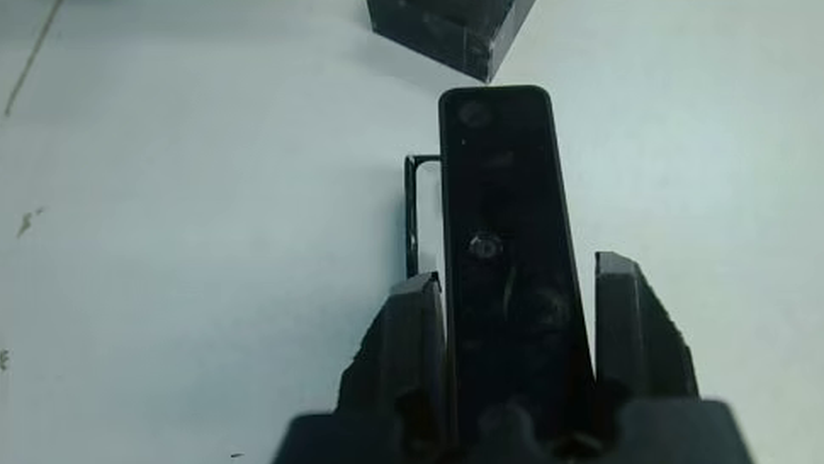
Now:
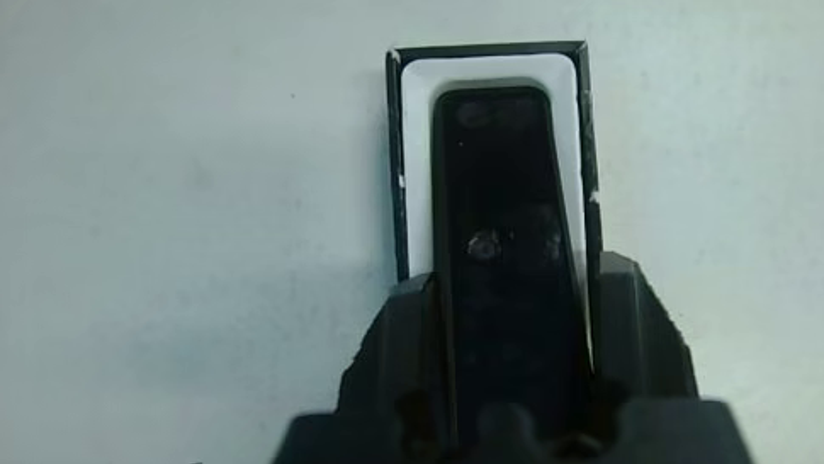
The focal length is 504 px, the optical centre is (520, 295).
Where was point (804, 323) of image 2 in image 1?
[703, 348]
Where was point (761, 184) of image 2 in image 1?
[666, 249]
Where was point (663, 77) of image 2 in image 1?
[594, 176]
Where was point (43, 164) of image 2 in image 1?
[140, 225]
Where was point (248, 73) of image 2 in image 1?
[302, 168]
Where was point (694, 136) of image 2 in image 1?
[617, 216]
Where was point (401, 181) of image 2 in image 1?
[413, 237]
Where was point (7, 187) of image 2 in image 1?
[108, 241]
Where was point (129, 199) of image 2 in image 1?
[205, 252]
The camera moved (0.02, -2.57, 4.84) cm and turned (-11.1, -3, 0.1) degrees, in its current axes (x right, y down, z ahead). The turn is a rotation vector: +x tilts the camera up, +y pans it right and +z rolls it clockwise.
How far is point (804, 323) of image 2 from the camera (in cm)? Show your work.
Same point in image 1: (703, 348)
Lens distortion: small
Without the rotation = (703, 348) rotated by (11.1, 3, -0.1) degrees = (733, 250)
Shift in y = 250 - 323 = -73 px
Pixels from centre = 250 - 295 = -45 px
Depth = (focal length * move down - pixels from centre * move ahead) / shift = (504 * (-2.57) - (-45) * 4.84) / (-73) = (-1295.28 - (-217.8)) / (-73) = -1077.48 / (-73) = 14.8 cm
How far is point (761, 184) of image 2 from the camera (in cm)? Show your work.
Same point in image 1: (666, 249)
Lens distortion: small
Without the rotation = (666, 249) rotated by (11.1, 3, -0.1) degrees = (701, 145)
Shift in x = 701 - 761 = -60 px
Pixels from centre = 701 - 520 = 181 px
Depth = (focal length * move right - pixels from centre * move ahead) / shift = (504 * 0.02 - 181 * 4.84) / (-60) = (10.08 - 876.04) / (-60) = -865.96 / (-60) = 14.4 cm
